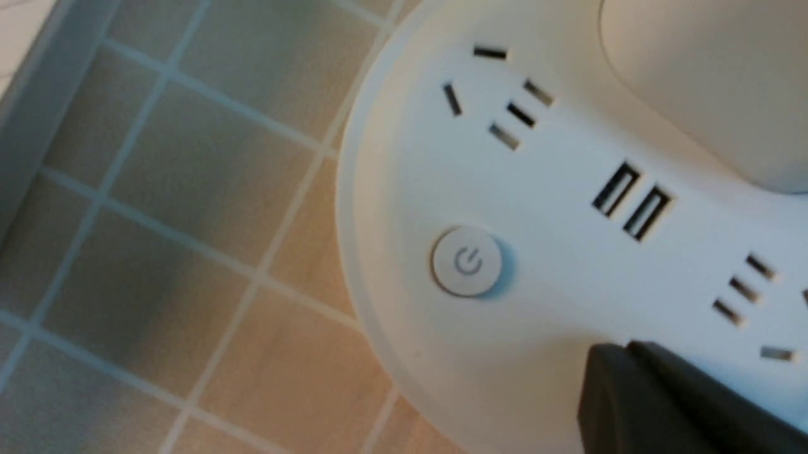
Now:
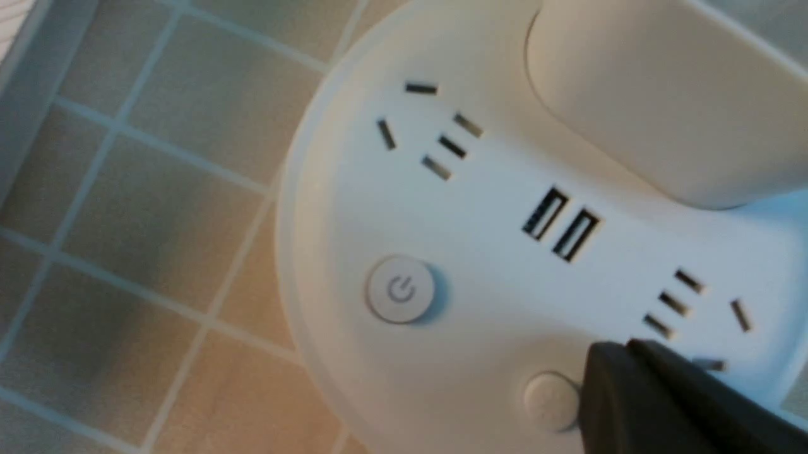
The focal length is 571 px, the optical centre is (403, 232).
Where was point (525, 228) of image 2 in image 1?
[595, 203]
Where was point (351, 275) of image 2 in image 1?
[413, 242]
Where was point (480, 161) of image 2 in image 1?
[550, 131]
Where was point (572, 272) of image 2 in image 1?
[642, 252]
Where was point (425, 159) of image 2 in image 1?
[492, 127]
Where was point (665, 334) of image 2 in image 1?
[734, 321]
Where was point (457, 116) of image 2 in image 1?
[527, 83]
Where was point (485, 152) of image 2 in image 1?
[556, 123]
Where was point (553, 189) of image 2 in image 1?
[624, 164]
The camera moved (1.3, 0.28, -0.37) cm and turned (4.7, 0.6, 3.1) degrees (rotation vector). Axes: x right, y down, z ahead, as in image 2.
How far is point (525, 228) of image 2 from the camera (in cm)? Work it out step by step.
In image 1: (595, 203)
Lens distortion: small
With the camera's turn undone = (595, 203) rotated by (-4.7, -0.6, -3.1) degrees = (588, 240)
Shift in x = 588 − 525 = 63 px
Pixels from centre = 588 − 403 = 185 px
Depth = (focal length × move right − pixels from centre × move ahead) ÷ shift = (571 × 1.3 − 185 × (-0.37)) ÷ 63 = (742.3 − (-68.45)) ÷ 63 = 810.75 ÷ 63 = 12.9 cm
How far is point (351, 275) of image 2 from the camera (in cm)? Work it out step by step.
In image 1: (413, 242)
Lens distortion: small
With the camera's turn undone = (413, 242) rotated by (-4.7, -0.6, -3.1) degrees = (409, 289)
Shift in x = 409 − 351 = 58 px
Pixels from centre = 409 − 403 = 6 px
Depth = (focal length × move right − pixels from centre × move ahead) ÷ shift = (571 × 1.3 − 6 × (-0.37)) ÷ 58 = (742.3 − (-2.22)) ÷ 58 = 744.52 ÷ 58 = 12.8 cm
